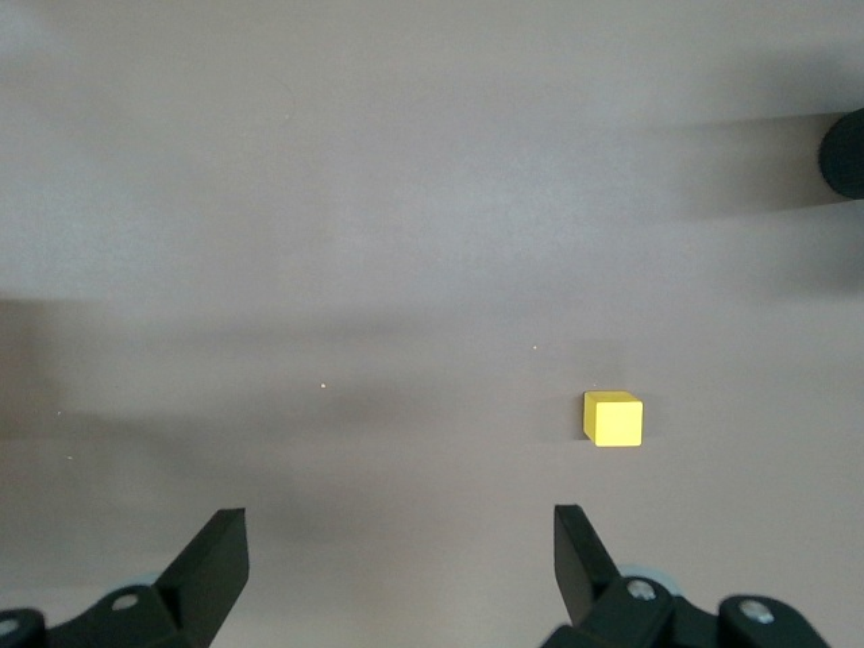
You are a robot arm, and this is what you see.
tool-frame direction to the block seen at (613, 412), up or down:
Down.
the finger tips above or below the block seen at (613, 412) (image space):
Below.
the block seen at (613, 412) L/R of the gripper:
Right.
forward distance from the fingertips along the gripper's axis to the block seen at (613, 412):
0.387 metres.
